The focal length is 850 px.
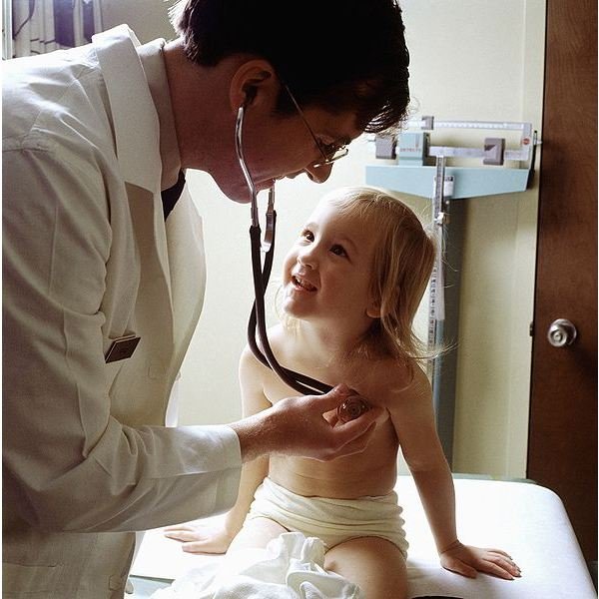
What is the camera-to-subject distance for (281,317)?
164 centimetres

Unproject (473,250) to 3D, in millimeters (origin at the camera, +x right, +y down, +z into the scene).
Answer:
(514, -146, 2521)

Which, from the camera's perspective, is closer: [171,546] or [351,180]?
[171,546]

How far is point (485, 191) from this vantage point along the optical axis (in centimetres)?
241

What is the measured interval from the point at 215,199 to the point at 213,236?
12cm

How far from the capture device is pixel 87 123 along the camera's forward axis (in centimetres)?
100

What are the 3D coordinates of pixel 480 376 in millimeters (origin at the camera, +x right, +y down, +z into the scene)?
(546, 233, 2574)

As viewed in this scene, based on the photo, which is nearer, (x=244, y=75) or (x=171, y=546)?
(x=244, y=75)

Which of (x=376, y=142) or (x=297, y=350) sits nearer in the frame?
(x=297, y=350)

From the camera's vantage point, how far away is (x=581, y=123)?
238 cm

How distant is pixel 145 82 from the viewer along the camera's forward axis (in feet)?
3.62

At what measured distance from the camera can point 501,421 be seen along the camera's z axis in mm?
2582

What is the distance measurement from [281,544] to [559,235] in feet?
4.82

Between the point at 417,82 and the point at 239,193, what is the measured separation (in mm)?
1430

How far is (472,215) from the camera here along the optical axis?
2506 millimetres

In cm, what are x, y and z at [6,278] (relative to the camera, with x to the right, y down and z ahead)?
(-31, -2, 90)

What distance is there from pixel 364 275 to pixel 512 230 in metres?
1.10

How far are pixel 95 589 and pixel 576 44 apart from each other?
193cm

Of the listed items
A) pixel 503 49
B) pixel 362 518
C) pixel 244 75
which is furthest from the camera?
pixel 503 49

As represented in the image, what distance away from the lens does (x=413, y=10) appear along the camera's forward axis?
97.5 inches

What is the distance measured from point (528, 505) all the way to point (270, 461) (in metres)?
0.54

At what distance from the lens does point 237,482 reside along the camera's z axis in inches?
44.1

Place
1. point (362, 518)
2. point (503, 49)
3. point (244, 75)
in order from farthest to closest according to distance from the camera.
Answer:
point (503, 49) → point (362, 518) → point (244, 75)
